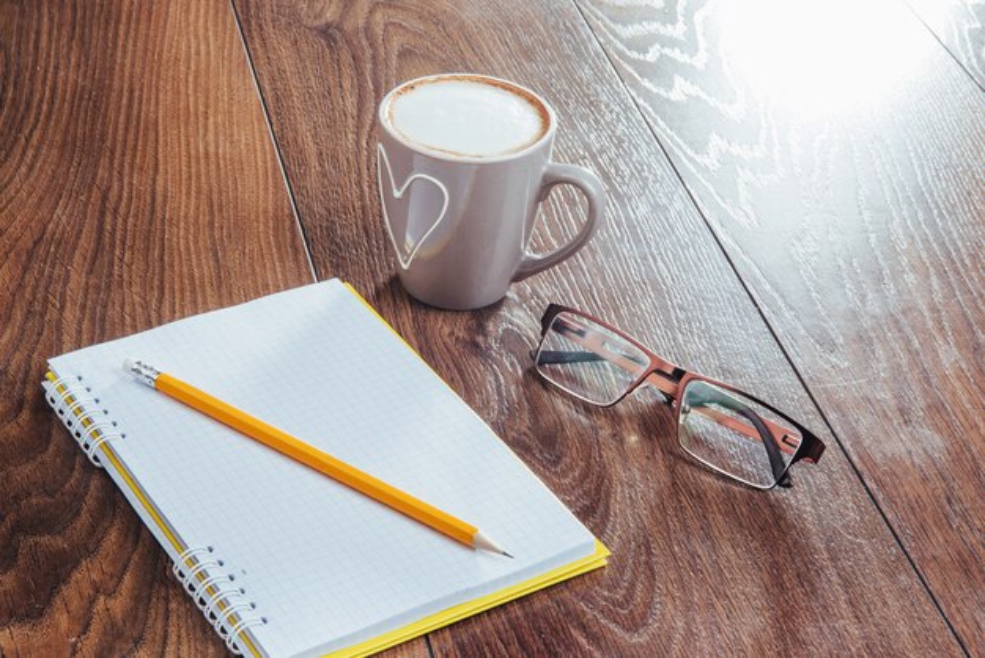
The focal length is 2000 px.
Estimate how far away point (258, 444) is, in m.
0.81
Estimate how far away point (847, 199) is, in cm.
103.2
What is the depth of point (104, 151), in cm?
99.1
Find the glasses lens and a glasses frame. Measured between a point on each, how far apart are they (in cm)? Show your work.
Glasses lens: pixel (735, 435), depth ≈ 86.4 cm
Glasses frame: pixel (675, 392), depth ≈ 87.4 cm
Difference across the image ≈ 3.1 cm
Depth difference = 87.4 − 86.4 = 1.0 cm
Distance = √(difference across the image² + depth difference²) = √(3.1² + 1.0²) = 3.3 cm
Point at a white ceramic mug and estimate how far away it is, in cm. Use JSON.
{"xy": [471, 191], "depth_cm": 86.5}
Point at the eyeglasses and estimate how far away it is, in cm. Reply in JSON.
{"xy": [693, 399], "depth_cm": 86.9}
